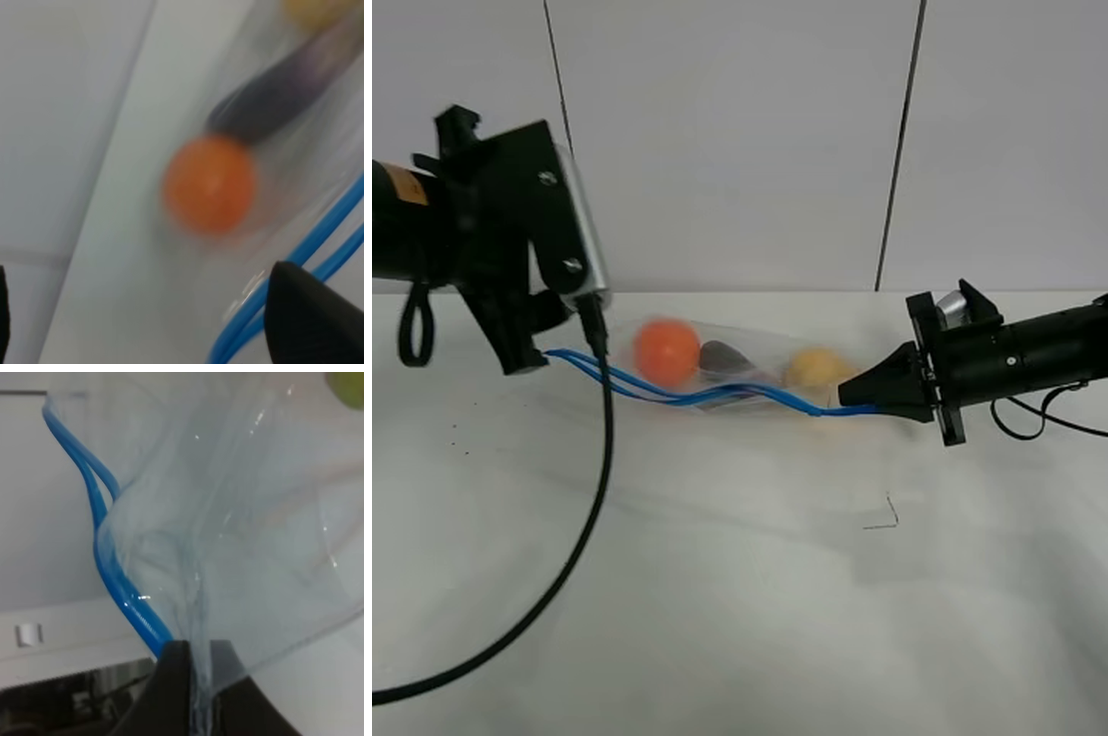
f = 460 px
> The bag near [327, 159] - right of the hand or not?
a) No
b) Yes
b) Yes
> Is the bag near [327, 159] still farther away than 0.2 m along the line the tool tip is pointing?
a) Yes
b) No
a) Yes
